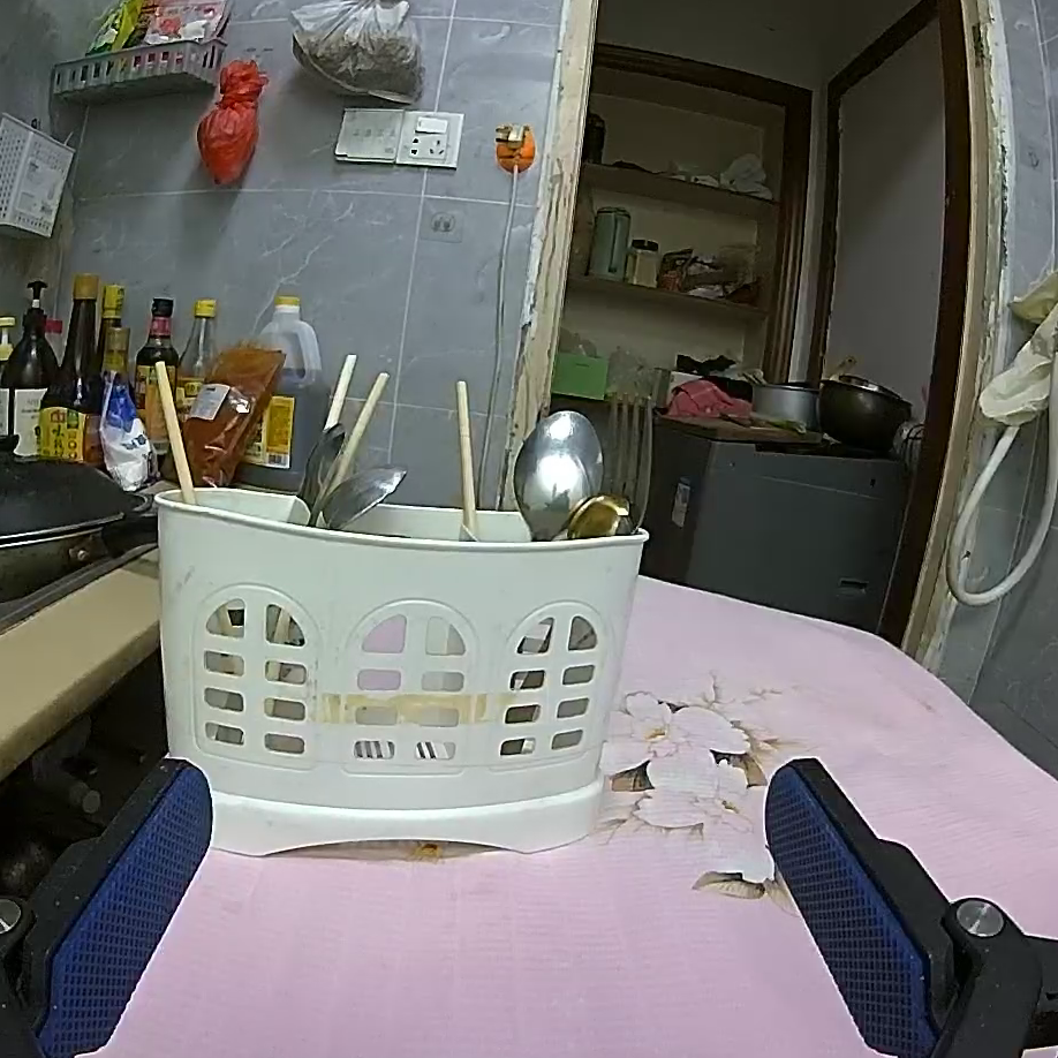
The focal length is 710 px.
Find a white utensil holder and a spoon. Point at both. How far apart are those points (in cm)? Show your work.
White utensil holder: at (384, 679), depth ≈ 23.9 cm
Spoon: at (557, 466), depth ≈ 30.4 cm
Difference in the image plane ≈ 10.6 cm
Depth difference = 30.4 − 23.9 = 6.5 cm
Total distance = √(difference in the image plane² + depth difference²) = √(10.6² + 6.5²) = 12.4 cm
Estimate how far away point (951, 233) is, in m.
0.93
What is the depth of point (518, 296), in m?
0.92
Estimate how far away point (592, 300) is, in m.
2.17
